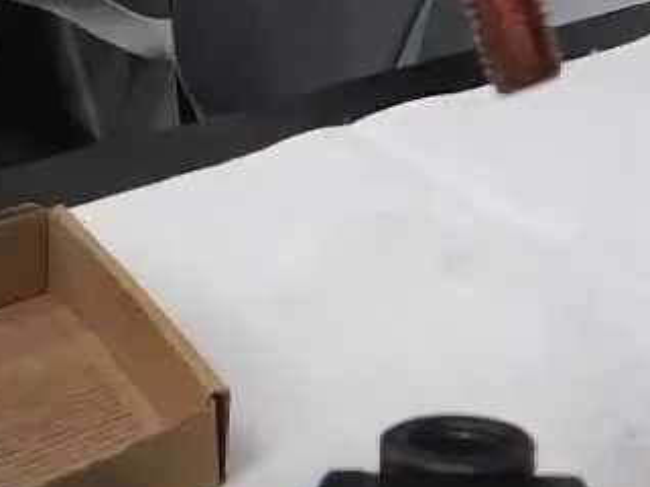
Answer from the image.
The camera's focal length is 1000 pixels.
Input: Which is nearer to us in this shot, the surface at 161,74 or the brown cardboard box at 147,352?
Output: Should be the brown cardboard box at 147,352.
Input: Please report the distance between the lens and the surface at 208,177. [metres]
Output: It's roughly 0.554 metres from the lens.
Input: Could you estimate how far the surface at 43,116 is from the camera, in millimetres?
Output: Roughly 2214 millimetres.
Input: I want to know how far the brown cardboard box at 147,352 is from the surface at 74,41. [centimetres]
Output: Straight line: 172.9 centimetres.
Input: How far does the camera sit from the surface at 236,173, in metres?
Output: Maybe 0.558 metres.
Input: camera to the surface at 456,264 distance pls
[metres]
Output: Close to 0.477 metres.
